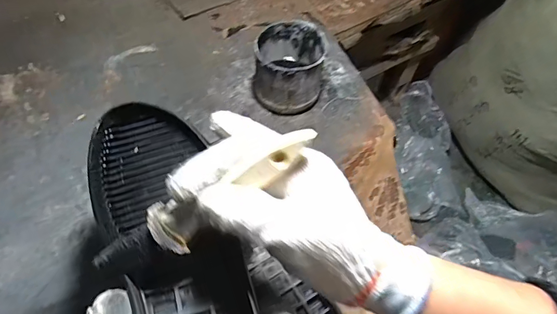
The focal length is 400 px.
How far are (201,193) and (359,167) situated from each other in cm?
32.8

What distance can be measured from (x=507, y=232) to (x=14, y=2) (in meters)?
1.120

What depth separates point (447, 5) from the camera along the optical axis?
43.37 inches

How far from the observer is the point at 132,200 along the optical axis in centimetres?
31.1

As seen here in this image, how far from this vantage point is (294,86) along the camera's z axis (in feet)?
1.661

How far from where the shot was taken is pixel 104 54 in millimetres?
605

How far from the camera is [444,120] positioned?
1.107 metres

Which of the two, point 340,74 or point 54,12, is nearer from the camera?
point 340,74

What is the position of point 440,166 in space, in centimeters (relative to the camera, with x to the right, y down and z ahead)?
(41.5, 2.5, 102.2)

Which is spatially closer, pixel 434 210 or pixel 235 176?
pixel 235 176

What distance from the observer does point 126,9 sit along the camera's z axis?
68.1 centimetres

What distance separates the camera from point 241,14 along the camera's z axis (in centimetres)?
68.6

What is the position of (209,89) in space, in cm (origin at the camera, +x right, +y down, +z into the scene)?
(-10.0, -9.8, 57.5)

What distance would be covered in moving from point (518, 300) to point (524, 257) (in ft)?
2.367

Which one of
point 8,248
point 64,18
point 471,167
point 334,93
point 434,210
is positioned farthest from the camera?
point 471,167

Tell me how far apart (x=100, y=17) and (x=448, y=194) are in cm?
87.3

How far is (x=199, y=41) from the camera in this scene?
0.623 meters

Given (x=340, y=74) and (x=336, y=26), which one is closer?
(x=340, y=74)

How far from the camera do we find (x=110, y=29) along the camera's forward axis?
25.47 inches

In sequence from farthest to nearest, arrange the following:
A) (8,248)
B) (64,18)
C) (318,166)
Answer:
1. (64,18)
2. (8,248)
3. (318,166)

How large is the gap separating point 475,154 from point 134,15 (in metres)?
0.894

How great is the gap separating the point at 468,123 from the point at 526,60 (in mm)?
256

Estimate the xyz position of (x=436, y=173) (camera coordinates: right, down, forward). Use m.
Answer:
(0.387, 0.041, 0.976)
